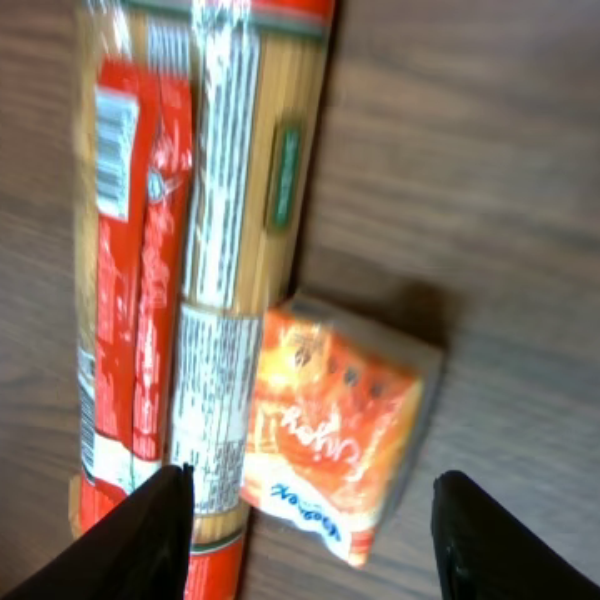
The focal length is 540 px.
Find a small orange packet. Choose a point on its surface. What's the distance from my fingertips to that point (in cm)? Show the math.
Where the fingertips would meet: pixel (315, 496), depth ≈ 9.5 cm
Small orange packet: pixel (345, 375), depth ≈ 15.5 cm
Forward = object depth - fingertip depth = 15.5 - 9.5 = 6.0 cm
Right of the fingertips ≈ 0.9 cm
Down from the fingertips ≈ -1.3 cm
Distance = √(forward² + right² + down²) = √(6.0² + 0.9² + (-1.3)²) = 6.2 cm
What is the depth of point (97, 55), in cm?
14.9
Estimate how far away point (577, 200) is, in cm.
13.7
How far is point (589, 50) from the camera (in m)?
0.127
